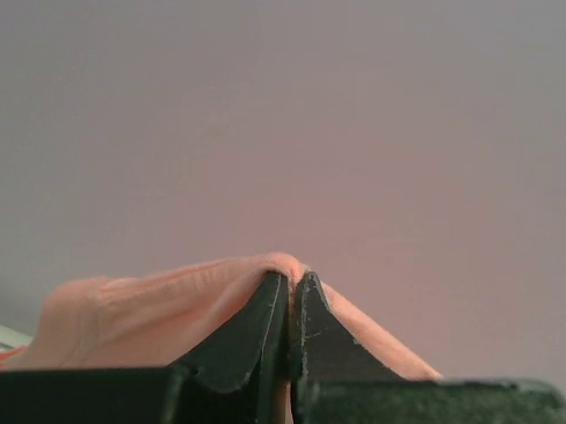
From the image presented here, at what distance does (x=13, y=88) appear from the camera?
0.40 meters

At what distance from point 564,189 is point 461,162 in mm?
112

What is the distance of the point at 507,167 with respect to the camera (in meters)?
0.41

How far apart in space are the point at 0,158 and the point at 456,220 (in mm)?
446

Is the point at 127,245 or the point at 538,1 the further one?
the point at 127,245

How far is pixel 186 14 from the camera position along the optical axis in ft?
1.14

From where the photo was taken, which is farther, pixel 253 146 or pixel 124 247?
pixel 124 247

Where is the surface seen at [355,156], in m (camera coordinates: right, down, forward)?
(0.067, -0.051, 0.413)

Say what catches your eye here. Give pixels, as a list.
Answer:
- cloth (149,311)

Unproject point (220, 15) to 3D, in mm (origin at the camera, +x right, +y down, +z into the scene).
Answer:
(-47, -151, 347)

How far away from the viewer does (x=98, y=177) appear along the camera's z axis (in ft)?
1.46

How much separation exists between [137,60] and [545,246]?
17.29 inches

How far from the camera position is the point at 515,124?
0.38 metres

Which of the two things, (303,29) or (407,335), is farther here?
(407,335)

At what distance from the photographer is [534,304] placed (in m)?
0.52

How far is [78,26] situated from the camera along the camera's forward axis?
1.182 feet

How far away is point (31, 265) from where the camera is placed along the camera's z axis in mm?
528

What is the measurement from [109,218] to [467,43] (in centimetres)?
37.6
